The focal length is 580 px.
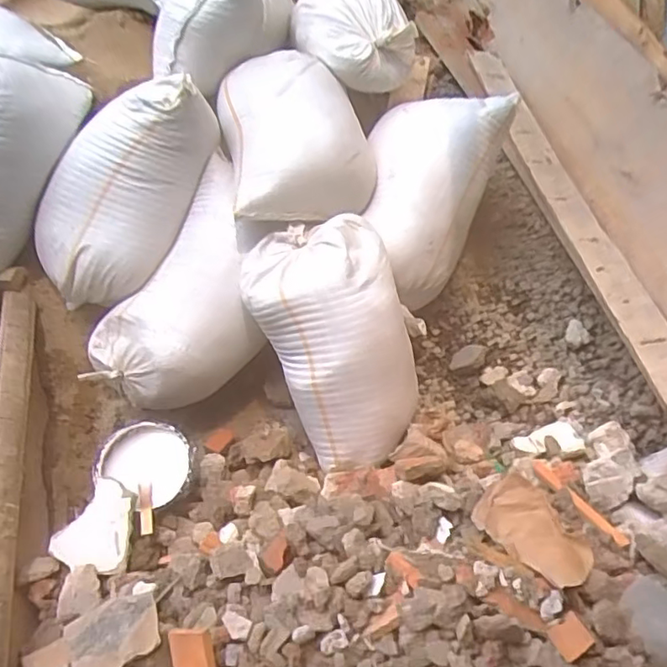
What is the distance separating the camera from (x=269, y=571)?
35.73 inches

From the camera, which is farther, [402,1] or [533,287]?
[402,1]

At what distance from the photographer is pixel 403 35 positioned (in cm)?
127.9

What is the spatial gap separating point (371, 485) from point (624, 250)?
82.4 centimetres

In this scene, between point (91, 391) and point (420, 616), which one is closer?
point (420, 616)

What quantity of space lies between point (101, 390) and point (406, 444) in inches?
28.23

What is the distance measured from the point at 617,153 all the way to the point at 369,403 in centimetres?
82.3

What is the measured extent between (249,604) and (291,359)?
0.433 meters

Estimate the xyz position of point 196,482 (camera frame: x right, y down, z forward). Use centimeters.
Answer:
(-28.3, 30.9, 119.6)

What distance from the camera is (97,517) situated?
1.039 meters

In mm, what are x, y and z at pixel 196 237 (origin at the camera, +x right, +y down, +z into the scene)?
(-291, -204, 1222)

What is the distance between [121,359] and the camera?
1201 millimetres

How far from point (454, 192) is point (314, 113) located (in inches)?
13.80

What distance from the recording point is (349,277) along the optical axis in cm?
107.4

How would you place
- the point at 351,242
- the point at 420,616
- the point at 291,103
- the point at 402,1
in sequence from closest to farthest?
the point at 420,616 < the point at 351,242 < the point at 291,103 < the point at 402,1

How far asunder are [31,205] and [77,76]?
0.346 m

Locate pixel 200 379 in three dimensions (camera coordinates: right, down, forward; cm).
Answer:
(-27.8, 9.6, 120.4)

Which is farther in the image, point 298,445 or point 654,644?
point 298,445

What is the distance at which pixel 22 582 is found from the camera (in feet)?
3.334

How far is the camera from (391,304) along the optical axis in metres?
1.099

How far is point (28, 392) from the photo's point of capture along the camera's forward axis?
116.2cm

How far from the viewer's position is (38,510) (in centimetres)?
114.3

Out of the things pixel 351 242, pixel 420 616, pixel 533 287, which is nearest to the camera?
pixel 420 616
